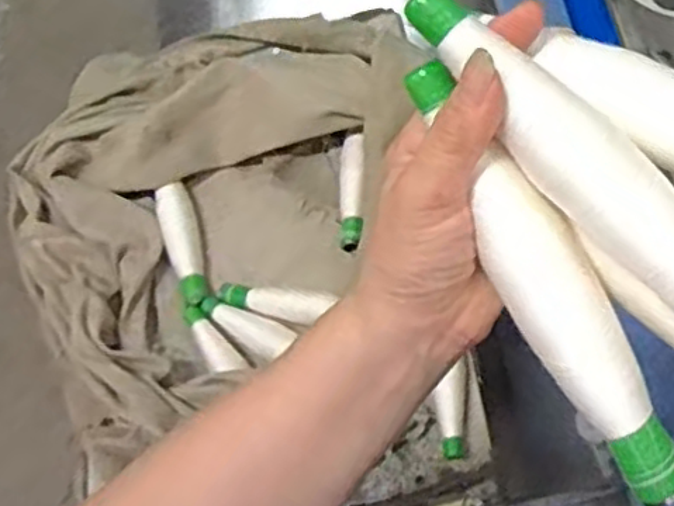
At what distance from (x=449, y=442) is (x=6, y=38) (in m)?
1.38

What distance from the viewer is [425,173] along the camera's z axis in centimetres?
30.3

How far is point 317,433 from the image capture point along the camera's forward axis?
13.56 inches

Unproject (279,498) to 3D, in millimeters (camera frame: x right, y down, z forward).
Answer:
(-20, 98, 349)

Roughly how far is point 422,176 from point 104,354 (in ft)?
1.99

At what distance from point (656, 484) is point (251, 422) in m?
0.17

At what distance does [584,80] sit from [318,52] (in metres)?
0.72

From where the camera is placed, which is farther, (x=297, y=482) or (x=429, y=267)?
(x=297, y=482)

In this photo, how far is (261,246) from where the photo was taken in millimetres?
1010

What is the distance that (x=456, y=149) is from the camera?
0.30 m

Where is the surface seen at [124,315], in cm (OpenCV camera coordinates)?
(-20.8, 6.1, 90.2)

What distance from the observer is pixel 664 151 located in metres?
0.30

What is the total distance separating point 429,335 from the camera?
33.3 centimetres

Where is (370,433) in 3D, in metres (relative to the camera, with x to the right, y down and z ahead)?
(0.016, 0.075, 0.349)

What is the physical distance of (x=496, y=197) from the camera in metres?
0.31

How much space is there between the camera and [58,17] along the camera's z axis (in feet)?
5.80

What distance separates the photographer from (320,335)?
0.35 meters

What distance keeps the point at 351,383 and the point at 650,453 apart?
0.12m

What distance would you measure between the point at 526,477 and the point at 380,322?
3.167ft
